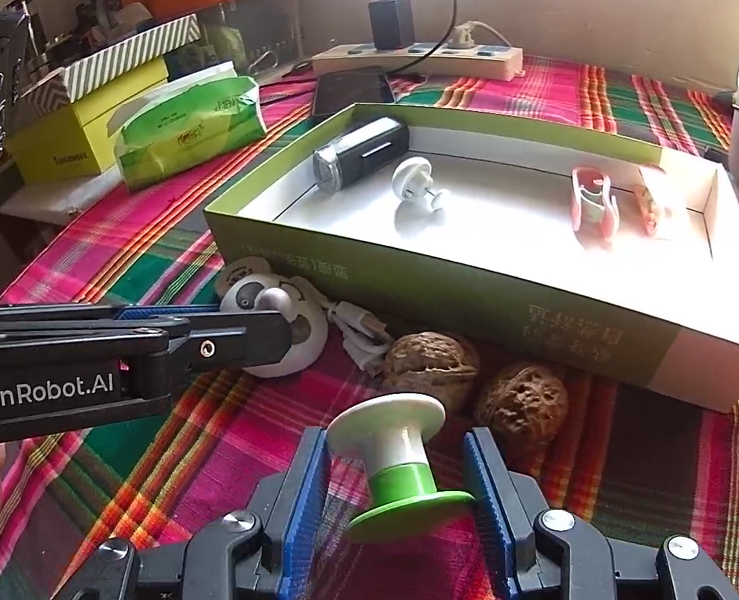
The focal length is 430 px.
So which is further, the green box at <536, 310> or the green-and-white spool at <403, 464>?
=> green box
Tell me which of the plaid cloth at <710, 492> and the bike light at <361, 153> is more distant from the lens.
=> bike light
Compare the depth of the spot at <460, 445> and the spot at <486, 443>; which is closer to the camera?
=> spot at <486, 443>
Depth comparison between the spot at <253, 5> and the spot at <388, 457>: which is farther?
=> spot at <253, 5>
